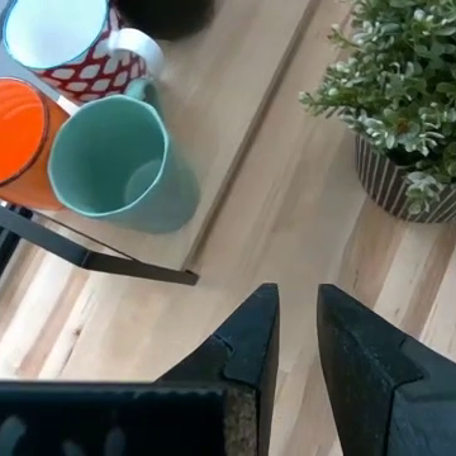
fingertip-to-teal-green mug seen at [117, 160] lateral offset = 13.4 cm to the left
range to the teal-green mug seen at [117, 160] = 33.9 cm
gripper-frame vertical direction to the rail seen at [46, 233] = down
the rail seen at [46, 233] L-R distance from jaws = 13.2 cm to the left
